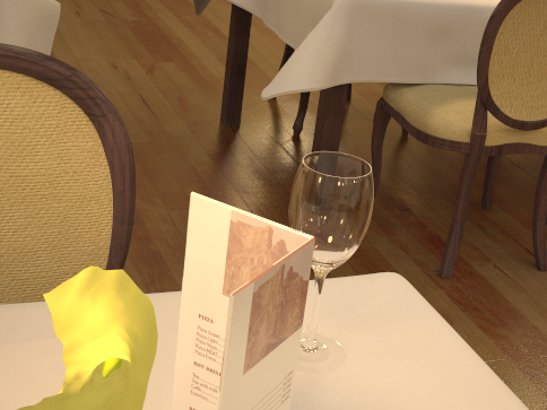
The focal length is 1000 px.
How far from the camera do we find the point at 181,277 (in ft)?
9.32

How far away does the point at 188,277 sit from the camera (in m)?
0.84

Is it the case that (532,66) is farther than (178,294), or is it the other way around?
(532,66)

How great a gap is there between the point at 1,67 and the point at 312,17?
5.99 ft

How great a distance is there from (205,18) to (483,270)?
296cm

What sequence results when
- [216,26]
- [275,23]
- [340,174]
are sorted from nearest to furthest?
[340,174], [275,23], [216,26]

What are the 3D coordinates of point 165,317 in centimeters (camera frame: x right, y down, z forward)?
(-12, 13, 116)

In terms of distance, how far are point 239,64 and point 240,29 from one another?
139mm

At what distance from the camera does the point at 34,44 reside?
2.73 meters

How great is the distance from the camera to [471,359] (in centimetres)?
115

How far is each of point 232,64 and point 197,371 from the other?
3.14 metres

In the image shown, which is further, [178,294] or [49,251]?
[49,251]

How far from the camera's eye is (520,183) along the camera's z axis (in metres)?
3.84

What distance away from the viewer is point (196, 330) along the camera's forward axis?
85cm

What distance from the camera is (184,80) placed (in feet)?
14.8

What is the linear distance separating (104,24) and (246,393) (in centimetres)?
466

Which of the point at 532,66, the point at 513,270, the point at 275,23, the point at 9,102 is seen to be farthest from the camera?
the point at 275,23

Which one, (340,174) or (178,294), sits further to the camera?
(178,294)

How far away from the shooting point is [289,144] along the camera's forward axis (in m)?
3.93

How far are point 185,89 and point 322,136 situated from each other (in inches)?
55.1

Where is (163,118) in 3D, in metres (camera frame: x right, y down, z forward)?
(-0.43, -0.34, 4.02)

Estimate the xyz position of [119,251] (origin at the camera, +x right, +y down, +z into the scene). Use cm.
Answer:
(-22, 7, 147)

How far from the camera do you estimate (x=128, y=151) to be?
1.44 meters
